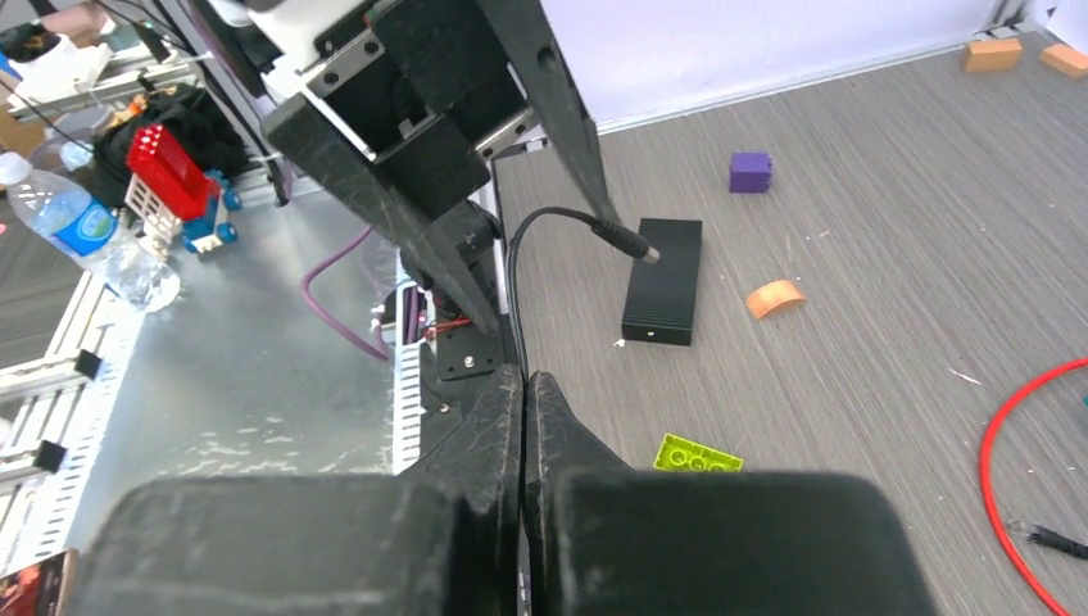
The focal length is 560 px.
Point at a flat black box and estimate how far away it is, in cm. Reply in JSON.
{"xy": [665, 298], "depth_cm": 53.7}
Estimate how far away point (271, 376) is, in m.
0.60
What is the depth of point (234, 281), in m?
0.70
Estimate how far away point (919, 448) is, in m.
0.44
